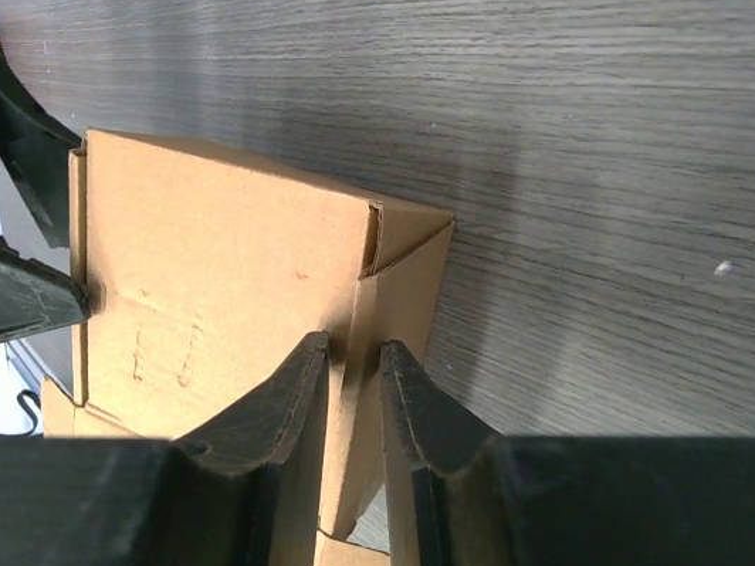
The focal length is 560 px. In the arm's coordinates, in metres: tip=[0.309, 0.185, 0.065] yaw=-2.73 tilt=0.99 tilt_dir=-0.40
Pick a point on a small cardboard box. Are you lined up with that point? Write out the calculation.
Small cardboard box: at (215, 251)
Where the gripper would land, going straight down: (353, 345)
Offset right in the image ≈ -0.040 m
Offset up in the image ≈ 0.023 m
Image right, in the arm's axes = (cos(yaw), sin(yaw)) = (cos(-2.73), sin(-2.73)) = (-0.916, -0.400)
Image up, in the arm's axes = (-sin(yaw), cos(yaw)) = (0.400, -0.916)
Move = offset right × image right + offset up × image up = -0.040 × (-0.916, -0.400) + 0.023 × (0.400, -0.916) = (0.046, -0.005) m
Target = tip + move = (0.309, 0.185) + (0.046, -0.005) = (0.355, 0.180) m
Length of the move = √(0.046² + (-0.005)²) = 0.046 m
Lined up (within 0.02 m)? 0.046 ≥ 0.02, so no
